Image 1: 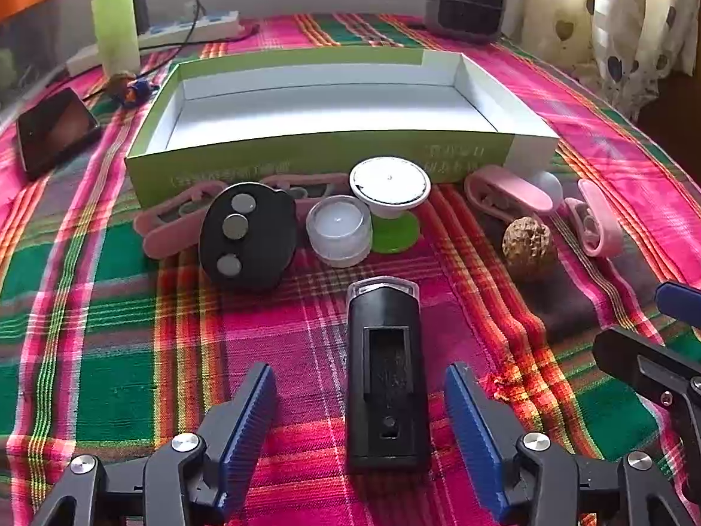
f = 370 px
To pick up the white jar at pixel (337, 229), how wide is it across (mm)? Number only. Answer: 27
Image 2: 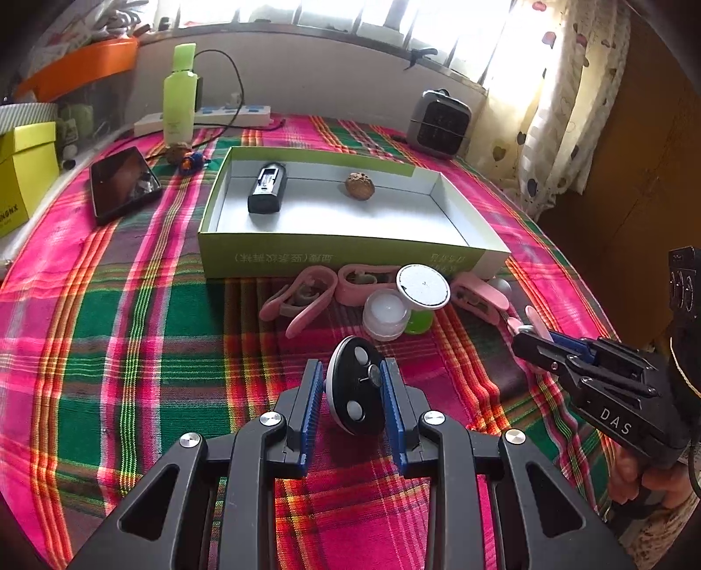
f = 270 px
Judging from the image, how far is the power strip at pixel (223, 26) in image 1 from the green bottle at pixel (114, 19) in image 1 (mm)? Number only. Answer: 156
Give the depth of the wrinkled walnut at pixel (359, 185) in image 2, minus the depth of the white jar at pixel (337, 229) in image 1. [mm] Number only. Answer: 96
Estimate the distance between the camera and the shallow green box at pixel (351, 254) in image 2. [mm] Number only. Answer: 165
